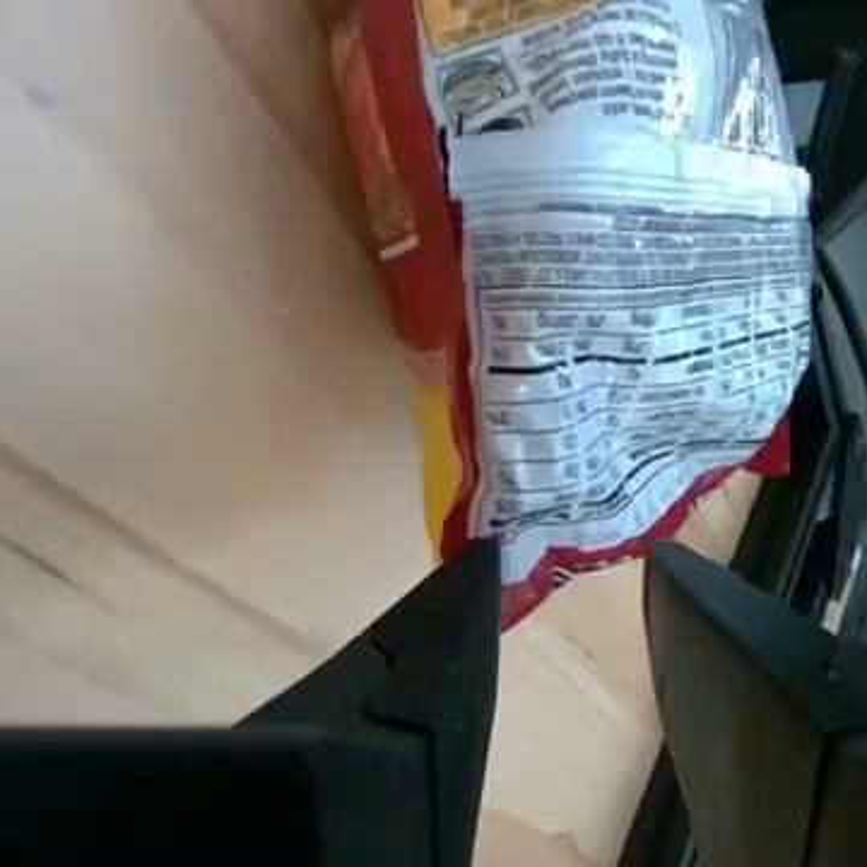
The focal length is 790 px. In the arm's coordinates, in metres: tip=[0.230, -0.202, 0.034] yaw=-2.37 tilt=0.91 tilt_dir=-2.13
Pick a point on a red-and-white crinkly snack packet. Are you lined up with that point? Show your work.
Red-and-white crinkly snack packet: at (622, 268)
Where the gripper would land if lowered vertically: (533, 558)
Error right in the image ≈ 0.010 m
Error up in the image ≈ 0.040 m
Image right, in the arm's axes = (cos(yaw), sin(yaw)) = (cos(-2.37), sin(-2.37)) = (-0.717, -0.697)
Image up, in the arm's axes = (-sin(yaw), cos(yaw)) = (0.697, -0.717)
Move = error right × image right + error up × image up = 0.010 × (-0.717, -0.697) + 0.040 × (0.697, -0.717) = (0.021, -0.036) m
Goal = tip + move = (0.230, -0.202) + (0.021, -0.036) = (0.251, -0.238) m
Distance to move = √(0.021² + (-0.036)²) = 0.042 m
Lined up (within 0.02 m)? 0.042 ≥ 0.02, so no
